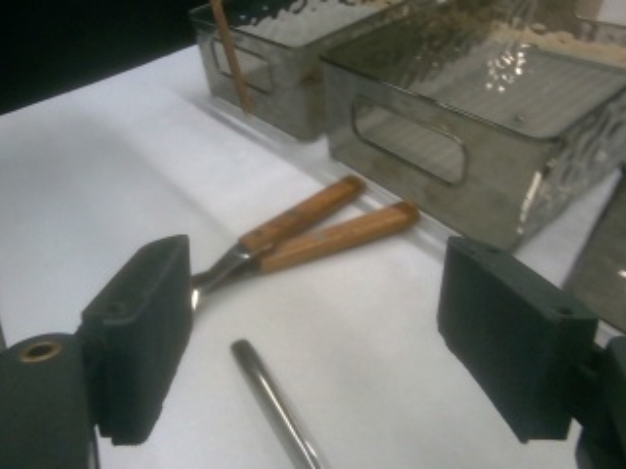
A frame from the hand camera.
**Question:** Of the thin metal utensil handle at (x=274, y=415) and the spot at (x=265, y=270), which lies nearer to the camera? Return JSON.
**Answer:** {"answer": "thin metal utensil handle at (x=274, y=415)"}

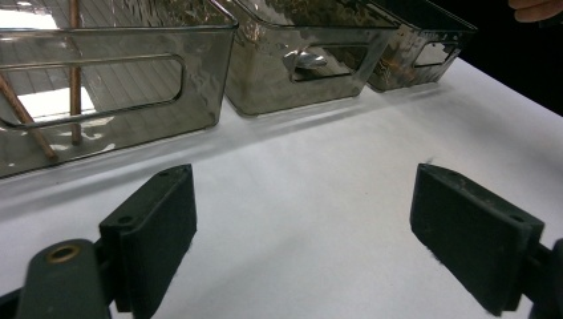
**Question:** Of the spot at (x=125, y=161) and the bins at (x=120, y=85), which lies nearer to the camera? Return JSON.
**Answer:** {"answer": "spot at (x=125, y=161)"}

